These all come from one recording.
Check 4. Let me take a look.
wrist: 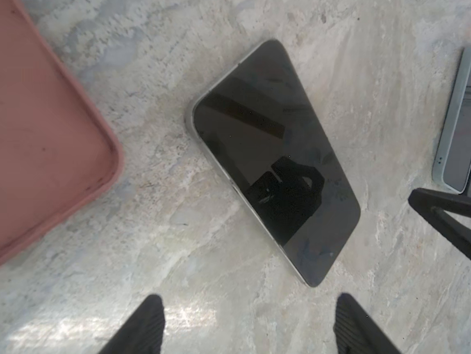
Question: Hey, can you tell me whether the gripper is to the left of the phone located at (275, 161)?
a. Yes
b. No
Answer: a

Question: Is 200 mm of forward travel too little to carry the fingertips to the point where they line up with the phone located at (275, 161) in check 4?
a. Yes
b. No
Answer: b

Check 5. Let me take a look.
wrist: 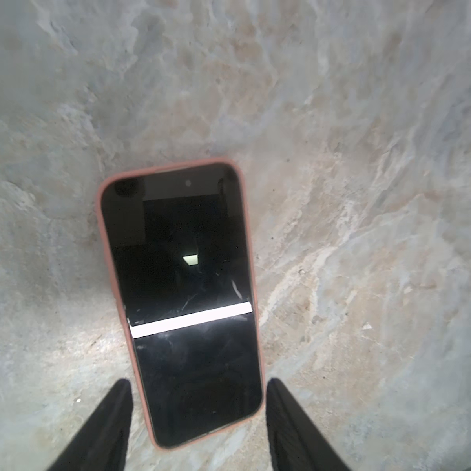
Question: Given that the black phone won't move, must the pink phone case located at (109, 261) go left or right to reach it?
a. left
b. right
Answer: b

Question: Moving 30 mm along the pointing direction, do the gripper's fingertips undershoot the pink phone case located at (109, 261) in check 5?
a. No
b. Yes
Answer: b

